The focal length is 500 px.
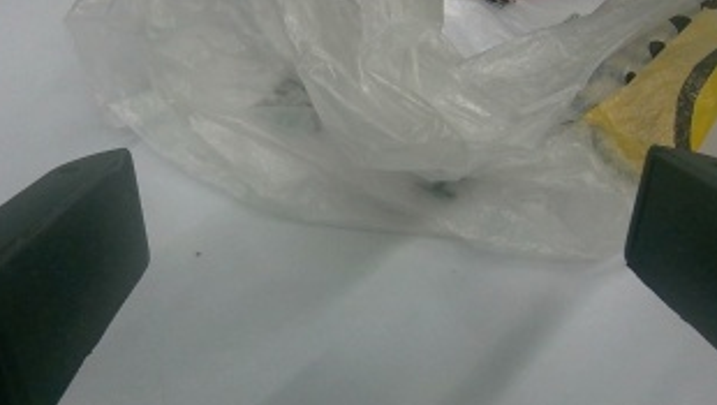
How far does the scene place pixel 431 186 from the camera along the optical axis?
0.17 metres

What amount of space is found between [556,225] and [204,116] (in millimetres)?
124

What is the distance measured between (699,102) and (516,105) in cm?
10.4

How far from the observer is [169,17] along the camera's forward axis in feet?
0.58

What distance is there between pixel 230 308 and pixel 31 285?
8.5cm

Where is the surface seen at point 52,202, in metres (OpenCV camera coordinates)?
(-0.042, 0.000, 0.068)

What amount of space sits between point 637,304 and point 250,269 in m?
0.12

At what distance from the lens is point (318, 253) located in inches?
6.21

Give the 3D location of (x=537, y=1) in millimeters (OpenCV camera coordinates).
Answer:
(93, -104, 256)

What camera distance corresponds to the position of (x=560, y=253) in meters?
0.16

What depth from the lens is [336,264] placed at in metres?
0.15

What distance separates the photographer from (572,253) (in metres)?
0.16

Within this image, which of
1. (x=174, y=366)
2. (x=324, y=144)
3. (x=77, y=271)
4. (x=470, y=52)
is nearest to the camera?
(x=77, y=271)

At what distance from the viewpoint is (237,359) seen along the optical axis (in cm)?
13.5

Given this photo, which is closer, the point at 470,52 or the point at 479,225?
the point at 479,225

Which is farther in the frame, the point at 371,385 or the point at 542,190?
the point at 542,190

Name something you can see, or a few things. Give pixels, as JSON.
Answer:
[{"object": "bag", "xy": [385, 77]}]

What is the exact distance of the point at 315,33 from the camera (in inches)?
4.21
